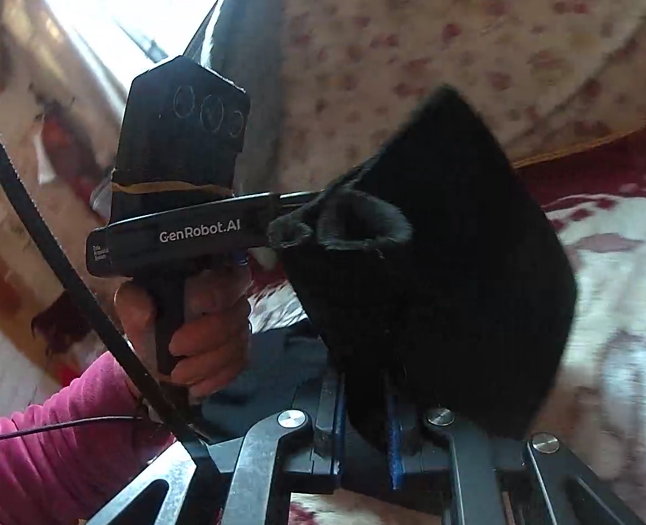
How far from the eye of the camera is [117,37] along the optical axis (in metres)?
1.065

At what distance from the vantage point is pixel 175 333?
0.559ft

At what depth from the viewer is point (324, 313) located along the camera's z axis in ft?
0.310

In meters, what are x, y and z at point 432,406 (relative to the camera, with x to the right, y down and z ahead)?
(0.028, 0.037, 0.079)

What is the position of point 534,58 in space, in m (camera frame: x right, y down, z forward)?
(0.248, -0.251, 0.295)

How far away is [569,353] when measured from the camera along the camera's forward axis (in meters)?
0.160

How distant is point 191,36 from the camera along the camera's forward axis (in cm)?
121.4

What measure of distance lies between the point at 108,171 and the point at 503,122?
56.04 inches

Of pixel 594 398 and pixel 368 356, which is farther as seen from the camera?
pixel 594 398

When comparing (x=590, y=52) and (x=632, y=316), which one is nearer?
(x=632, y=316)

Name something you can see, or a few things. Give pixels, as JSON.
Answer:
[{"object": "pants", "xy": [431, 272]}]

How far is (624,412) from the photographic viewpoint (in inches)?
4.36

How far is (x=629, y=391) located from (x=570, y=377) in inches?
1.58

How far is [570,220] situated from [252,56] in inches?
24.17

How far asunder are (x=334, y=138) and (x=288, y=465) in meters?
0.546

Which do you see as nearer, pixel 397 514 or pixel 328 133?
pixel 397 514

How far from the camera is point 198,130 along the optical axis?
0.532ft

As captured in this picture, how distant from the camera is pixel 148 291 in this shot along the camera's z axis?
154 mm
